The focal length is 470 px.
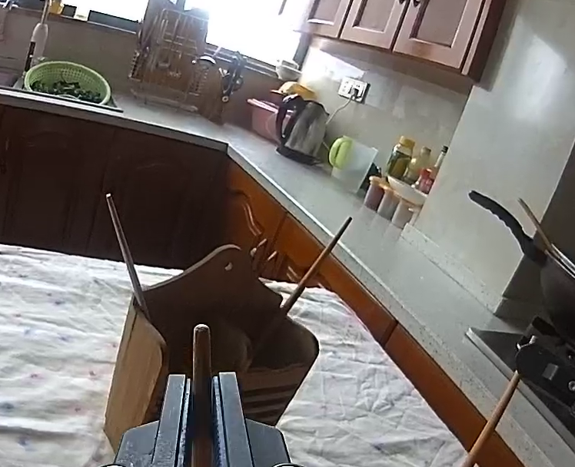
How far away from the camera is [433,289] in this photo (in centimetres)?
95.0

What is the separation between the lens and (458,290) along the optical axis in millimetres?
1020

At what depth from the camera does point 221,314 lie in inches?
15.13

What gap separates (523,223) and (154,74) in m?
1.36

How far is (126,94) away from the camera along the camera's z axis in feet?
5.64

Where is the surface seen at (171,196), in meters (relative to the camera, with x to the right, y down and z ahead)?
(-0.372, -0.123, 1.504)

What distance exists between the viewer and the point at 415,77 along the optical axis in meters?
1.64

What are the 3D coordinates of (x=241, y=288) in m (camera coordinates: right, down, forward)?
(-0.038, 0.045, 0.390)

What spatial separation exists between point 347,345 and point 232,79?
135.7 cm

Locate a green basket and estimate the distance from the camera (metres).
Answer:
(68, 81), 1.489 metres

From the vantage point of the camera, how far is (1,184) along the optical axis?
1243 millimetres

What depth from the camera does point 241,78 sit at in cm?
178.5

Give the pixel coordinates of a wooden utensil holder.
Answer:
(158, 377)

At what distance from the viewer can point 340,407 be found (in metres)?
0.54

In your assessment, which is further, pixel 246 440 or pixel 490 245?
pixel 490 245

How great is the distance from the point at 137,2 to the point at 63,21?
1.289 ft

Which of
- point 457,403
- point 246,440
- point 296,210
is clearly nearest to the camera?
point 246,440

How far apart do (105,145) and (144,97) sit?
43.6cm

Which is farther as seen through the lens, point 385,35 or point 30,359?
point 385,35
